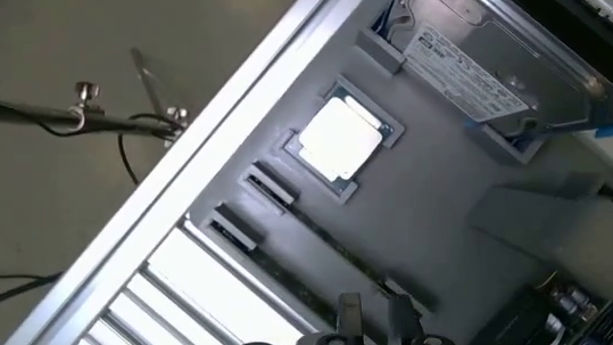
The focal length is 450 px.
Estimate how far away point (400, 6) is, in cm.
21.2
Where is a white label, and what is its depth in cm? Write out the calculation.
Location: (436, 58)
Edge pixels: (413, 40), (504, 115)
Apparent size = sqrt((504 - 413)^2 + (115 - 40)^2) = 118 px
True size: about 6.1 cm
Distance from the camera = focal length * true size / apparent size = 450 * 6.1 / 118 = 23.3 cm
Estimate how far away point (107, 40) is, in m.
1.185
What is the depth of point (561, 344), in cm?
21.3
